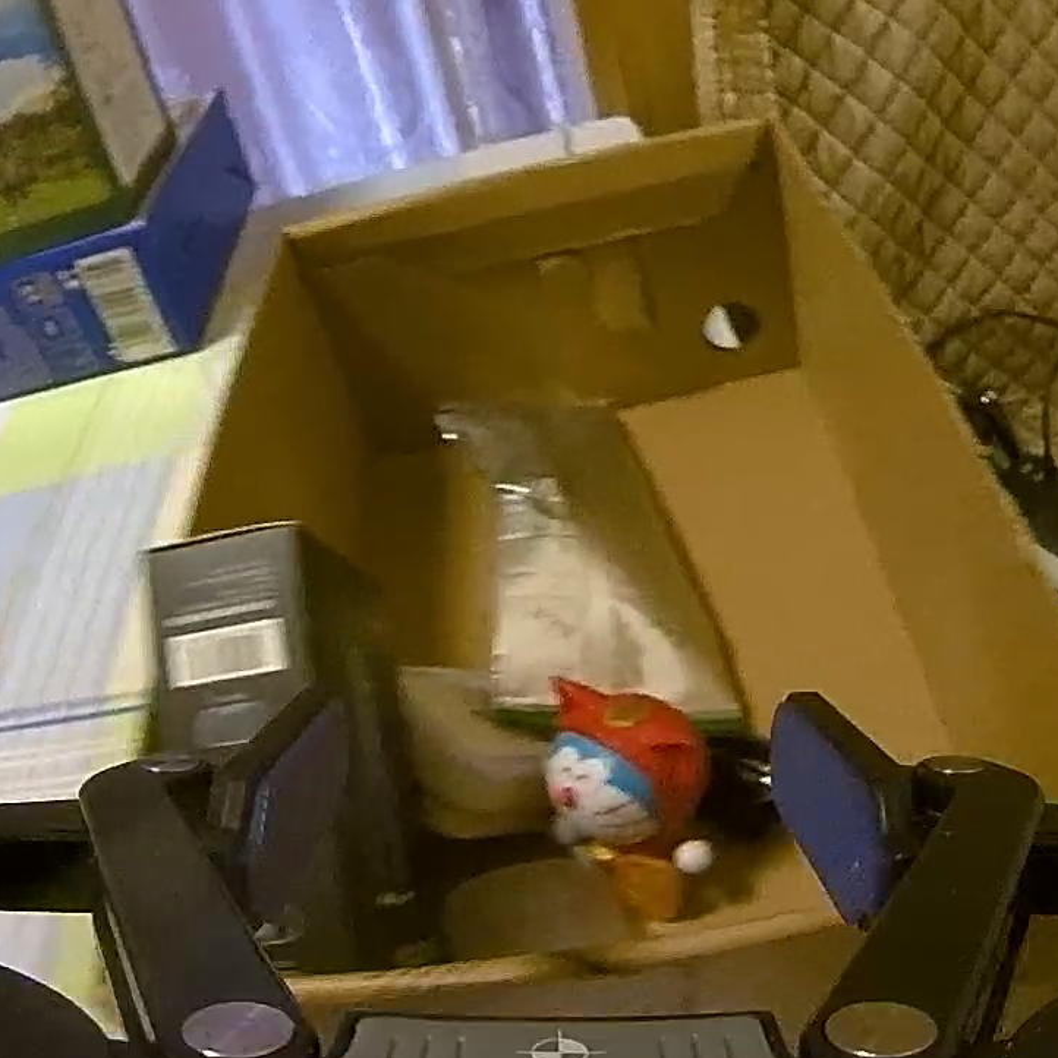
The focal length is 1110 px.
Q1. In terms of the image's left and right, which way does the brown cardboard box at pixel (856,559) go to reach the toy?
A1. Left

Q2. If someone dragged the toy to the barcode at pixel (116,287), would that drag bring the object closer to the camera or farther from it?
A2. Farther

Q3. With the toy as the reference, is the barcode to its left or right in the image?
A3. Left

Q4. would the barcode travel farther from the camera or closer to it on its way to the brown cardboard box at pixel (856,559)?
A4. Closer

Q5. Relative to the photo, should the brown cardboard box at pixel (856,559) be pushed down or up so it arrives at the barcode?
A5. Up

